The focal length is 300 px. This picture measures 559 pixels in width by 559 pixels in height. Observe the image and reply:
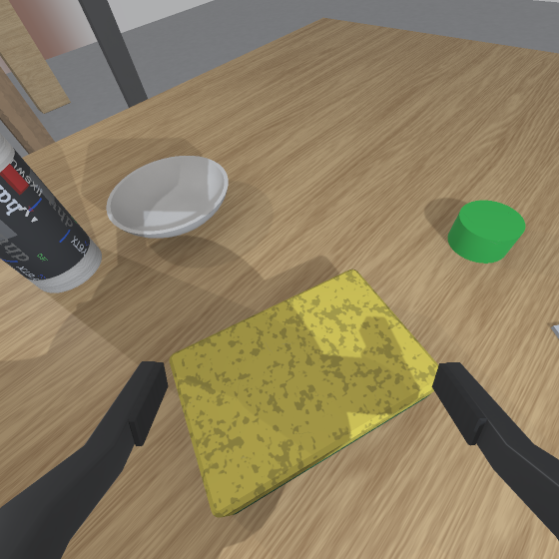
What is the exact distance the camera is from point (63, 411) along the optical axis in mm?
156

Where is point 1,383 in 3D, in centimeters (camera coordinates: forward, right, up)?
(16.8, -15.5, -5.8)

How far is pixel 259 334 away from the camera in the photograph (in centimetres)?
14.3

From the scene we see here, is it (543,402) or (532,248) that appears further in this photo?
(532,248)

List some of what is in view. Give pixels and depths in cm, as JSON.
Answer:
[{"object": "bowl", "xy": [168, 197], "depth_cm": 24.8}, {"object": "cylinder", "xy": [485, 231], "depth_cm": 17.5}, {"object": "sponge", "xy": [295, 387], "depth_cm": 12.7}]

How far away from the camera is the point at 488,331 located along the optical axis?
0.160 metres

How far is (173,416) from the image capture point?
14.9cm

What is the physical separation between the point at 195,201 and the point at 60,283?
0.361 ft

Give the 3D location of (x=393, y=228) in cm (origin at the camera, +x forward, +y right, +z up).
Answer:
(21.1, 8.0, 3.6)

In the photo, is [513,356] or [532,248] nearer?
[513,356]

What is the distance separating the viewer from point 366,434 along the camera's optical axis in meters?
0.137

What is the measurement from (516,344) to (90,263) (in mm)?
261

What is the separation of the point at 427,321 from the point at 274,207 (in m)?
0.136

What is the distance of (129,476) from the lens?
136 mm

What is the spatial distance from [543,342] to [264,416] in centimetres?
14.7

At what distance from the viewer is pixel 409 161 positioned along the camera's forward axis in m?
0.254

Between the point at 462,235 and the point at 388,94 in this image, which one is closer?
the point at 462,235

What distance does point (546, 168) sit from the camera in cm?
23.3
